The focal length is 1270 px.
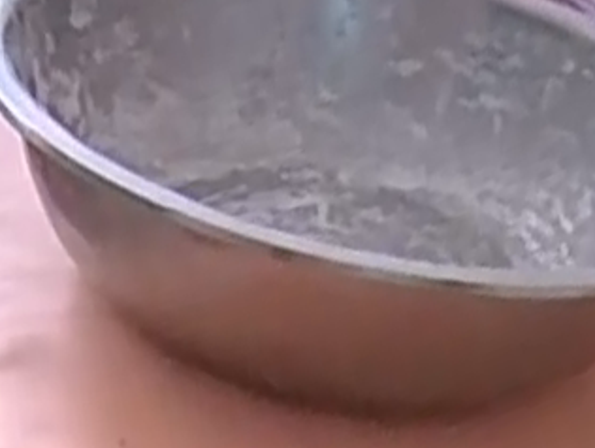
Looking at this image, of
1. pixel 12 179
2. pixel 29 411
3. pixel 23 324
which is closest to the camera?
pixel 29 411

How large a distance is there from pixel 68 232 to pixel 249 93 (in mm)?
207

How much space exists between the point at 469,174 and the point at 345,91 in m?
0.085

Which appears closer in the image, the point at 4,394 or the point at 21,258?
the point at 4,394

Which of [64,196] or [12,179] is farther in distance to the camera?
[12,179]

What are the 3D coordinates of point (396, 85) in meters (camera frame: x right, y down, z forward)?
(0.056, -0.078, 0.728)

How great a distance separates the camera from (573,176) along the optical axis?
673 mm

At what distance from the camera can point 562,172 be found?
2.227ft

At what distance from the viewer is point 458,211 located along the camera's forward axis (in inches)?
27.41

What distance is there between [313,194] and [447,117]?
98 mm

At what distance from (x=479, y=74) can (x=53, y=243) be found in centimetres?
27.2

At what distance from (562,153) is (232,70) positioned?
184 millimetres

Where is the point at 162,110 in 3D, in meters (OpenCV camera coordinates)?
(-0.072, -0.061, 0.678)

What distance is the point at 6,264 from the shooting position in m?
0.557

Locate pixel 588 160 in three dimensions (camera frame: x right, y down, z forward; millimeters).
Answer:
(150, -32, 669)

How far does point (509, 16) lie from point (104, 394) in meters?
0.330

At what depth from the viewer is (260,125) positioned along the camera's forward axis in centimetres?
71.6

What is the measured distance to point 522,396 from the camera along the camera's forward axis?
1.704 feet

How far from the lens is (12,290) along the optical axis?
21.15 inches

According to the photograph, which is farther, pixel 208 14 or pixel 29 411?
pixel 208 14

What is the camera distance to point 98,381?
19.38 inches

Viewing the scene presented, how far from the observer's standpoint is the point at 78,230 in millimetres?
529

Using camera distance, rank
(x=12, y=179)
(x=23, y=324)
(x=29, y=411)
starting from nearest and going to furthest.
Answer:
(x=29, y=411)
(x=23, y=324)
(x=12, y=179)
